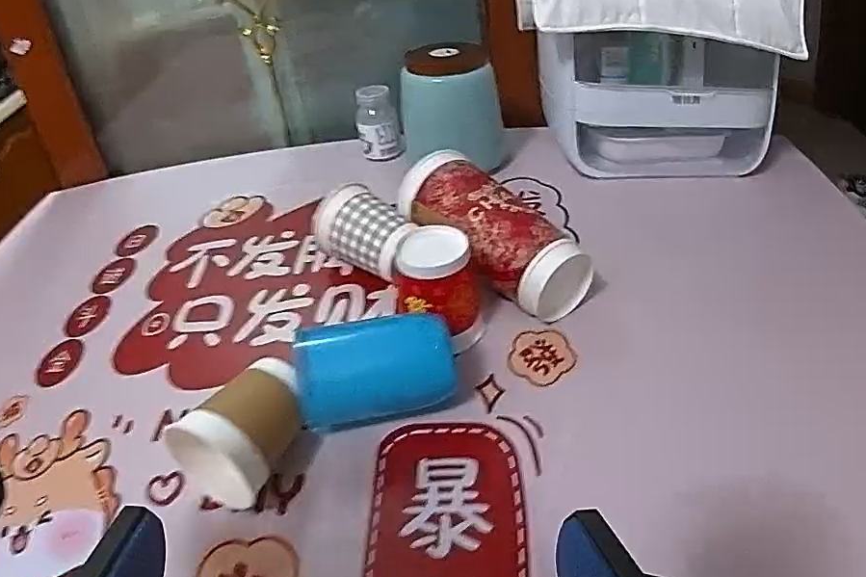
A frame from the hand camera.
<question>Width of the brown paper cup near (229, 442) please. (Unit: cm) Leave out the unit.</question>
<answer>6.0</answer>
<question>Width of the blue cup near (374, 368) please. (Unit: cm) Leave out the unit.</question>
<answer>6.7</answer>
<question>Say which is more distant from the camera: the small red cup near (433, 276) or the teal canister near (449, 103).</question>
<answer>teal canister</answer>
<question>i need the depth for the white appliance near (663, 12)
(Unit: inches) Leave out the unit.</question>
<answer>16.5</answer>
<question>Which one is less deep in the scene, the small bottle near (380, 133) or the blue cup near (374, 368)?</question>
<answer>blue cup</answer>
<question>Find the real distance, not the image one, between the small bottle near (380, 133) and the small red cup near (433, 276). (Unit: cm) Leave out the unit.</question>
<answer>34.5</answer>
